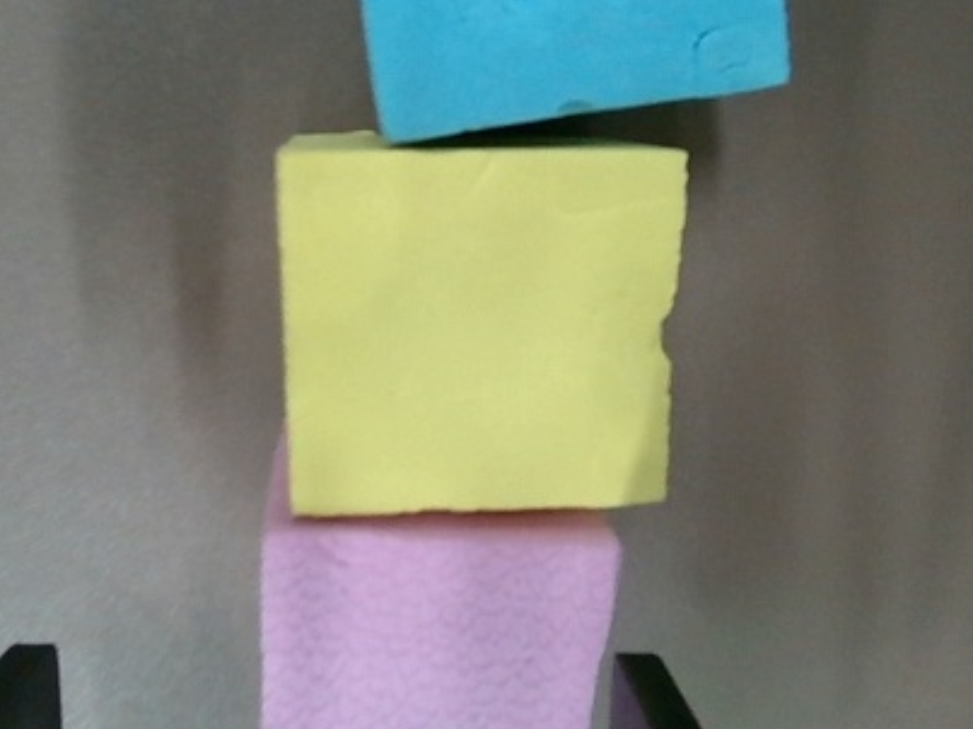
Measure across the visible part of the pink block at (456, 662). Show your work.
Physical span ≈ 5.8 cm
Opposite edges: (262, 637), (594, 681)
Span in the image = √((594 − 262)² + (681 − 637)²) = 335 px
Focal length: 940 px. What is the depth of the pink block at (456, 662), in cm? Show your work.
Distance = focal length × physical span ÷ span in the image = 940 × 5.8 ÷ 335 = 16.3 cm
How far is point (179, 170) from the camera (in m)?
0.193
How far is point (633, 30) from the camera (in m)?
0.138
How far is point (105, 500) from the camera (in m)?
0.209
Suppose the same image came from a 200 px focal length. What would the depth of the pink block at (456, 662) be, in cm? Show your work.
Distance = focal length × physical span ÷ span in the image = 200 × 5.8 ÷ 335 = 3.5 cm
